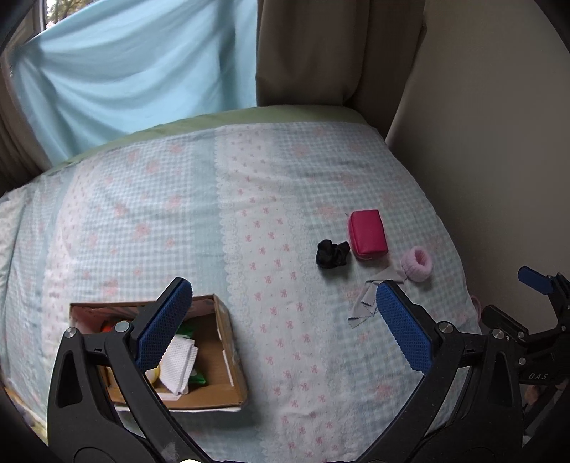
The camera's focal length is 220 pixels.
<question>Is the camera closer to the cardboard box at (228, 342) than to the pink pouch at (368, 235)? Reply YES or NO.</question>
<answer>YES</answer>
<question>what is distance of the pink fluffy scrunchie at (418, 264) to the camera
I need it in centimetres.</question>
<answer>37.7cm</answer>
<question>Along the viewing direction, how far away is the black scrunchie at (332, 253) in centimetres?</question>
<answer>39.5cm</answer>
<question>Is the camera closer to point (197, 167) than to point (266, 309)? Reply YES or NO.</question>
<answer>NO</answer>
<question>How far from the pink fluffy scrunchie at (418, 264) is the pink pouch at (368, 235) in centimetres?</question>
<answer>12.3cm</answer>
